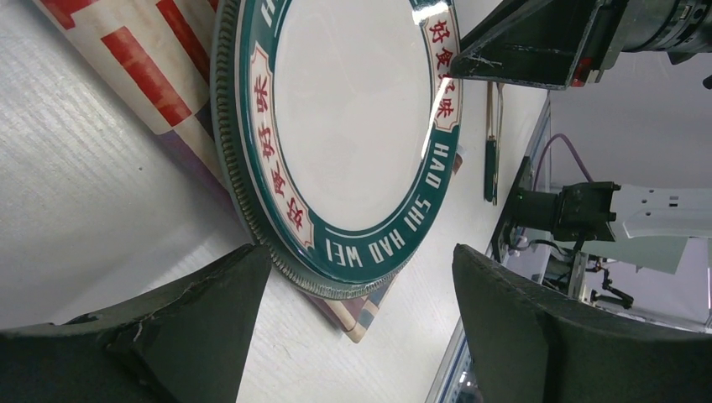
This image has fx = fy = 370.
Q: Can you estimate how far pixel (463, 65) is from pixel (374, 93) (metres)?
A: about 0.079 m
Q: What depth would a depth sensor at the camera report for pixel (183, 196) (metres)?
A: about 0.150 m
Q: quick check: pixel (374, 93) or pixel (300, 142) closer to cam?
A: pixel (300, 142)
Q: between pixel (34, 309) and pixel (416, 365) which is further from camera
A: pixel (416, 365)
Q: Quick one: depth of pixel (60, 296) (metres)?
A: about 0.121 m
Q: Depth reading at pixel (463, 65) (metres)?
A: about 0.254 m
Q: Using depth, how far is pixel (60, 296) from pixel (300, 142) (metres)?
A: about 0.107 m
